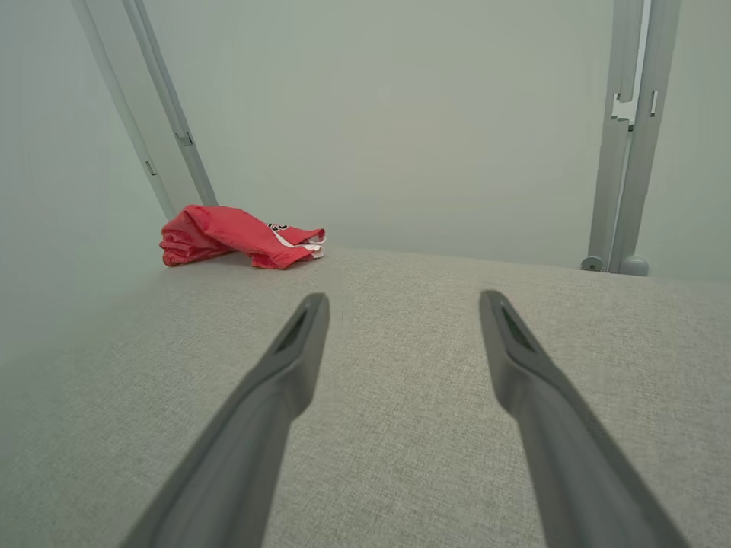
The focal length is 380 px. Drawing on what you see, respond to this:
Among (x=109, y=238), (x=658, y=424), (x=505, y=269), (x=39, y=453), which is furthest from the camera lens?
(x=109, y=238)

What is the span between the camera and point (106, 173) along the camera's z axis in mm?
878

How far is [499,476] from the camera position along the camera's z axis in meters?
0.21

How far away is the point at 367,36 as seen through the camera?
25.83 inches

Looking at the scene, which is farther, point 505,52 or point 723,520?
point 505,52

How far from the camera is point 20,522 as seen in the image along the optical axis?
0.855 ft

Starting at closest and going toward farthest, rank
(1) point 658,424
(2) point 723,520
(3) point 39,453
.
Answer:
(2) point 723,520 < (1) point 658,424 < (3) point 39,453

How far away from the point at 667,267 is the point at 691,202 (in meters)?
0.12

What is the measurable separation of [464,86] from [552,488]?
667mm

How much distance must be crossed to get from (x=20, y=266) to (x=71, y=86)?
0.39 metres

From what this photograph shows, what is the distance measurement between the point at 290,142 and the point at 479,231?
467mm

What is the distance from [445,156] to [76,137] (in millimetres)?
780

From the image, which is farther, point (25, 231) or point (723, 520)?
point (25, 231)

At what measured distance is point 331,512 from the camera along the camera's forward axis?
0.700 feet

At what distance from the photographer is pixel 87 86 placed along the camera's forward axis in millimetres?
823

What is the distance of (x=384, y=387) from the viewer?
282 millimetres

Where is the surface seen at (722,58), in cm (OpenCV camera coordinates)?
(46.2, -28.0, 43.5)

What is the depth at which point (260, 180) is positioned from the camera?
96.6 cm

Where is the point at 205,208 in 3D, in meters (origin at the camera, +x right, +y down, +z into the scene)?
(-0.218, -0.090, 0.528)

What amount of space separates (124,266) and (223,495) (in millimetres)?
1037

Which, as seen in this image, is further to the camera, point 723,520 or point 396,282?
point 396,282

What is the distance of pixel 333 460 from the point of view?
0.24 meters

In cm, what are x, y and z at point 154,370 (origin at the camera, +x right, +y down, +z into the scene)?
(-19.7, 9.0, 36.3)
